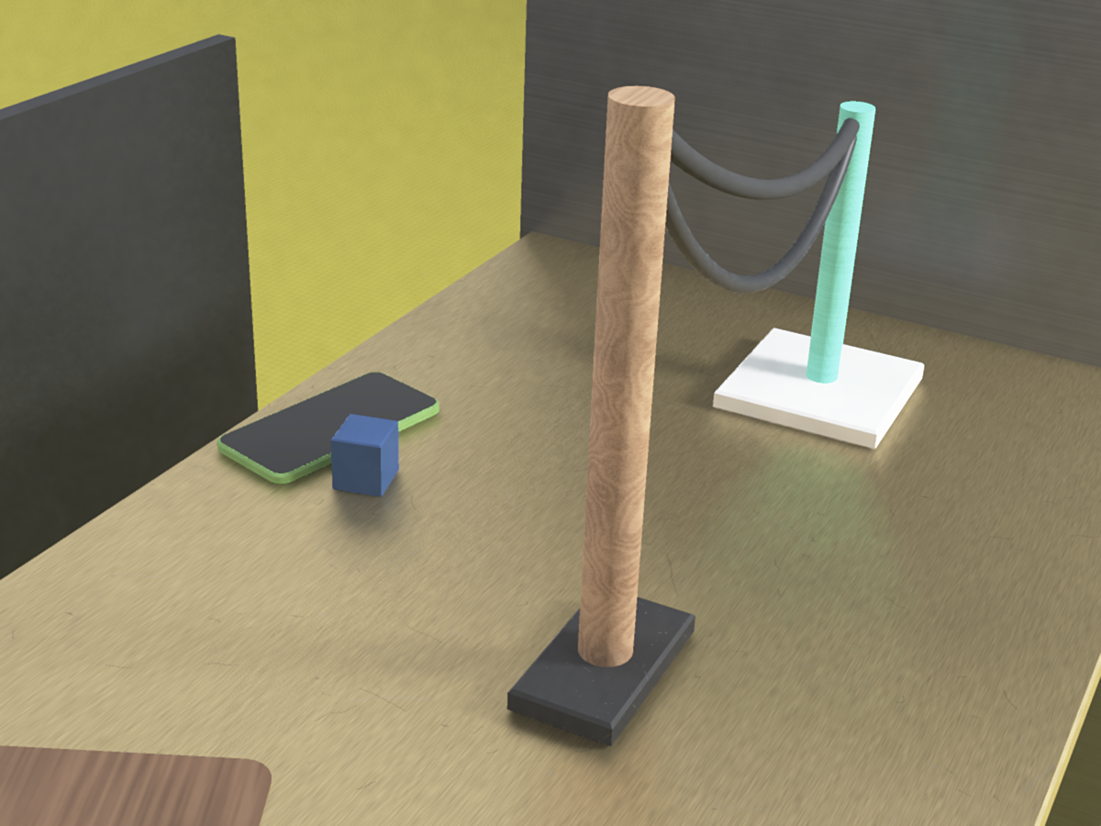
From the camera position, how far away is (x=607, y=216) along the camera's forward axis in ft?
2.352

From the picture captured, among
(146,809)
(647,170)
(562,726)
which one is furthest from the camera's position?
(562,726)

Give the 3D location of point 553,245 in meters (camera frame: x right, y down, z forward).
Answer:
(0.003, -0.147, 1.375)

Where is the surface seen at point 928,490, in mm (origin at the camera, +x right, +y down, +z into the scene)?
(248, 51, 1033)

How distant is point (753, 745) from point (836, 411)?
348 mm

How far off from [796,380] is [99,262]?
65.5cm

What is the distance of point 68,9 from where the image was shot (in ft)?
14.392

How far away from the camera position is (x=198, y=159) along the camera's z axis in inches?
58.89

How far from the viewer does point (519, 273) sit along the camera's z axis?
131.8 cm

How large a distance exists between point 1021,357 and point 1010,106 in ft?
0.636

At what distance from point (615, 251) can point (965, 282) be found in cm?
58.5

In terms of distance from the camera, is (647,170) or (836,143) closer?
(647,170)

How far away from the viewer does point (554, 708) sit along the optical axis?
804mm

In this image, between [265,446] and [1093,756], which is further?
[1093,756]

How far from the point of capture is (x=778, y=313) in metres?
1.267

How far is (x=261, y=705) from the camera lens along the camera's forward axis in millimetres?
818

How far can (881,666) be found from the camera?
34.08 inches
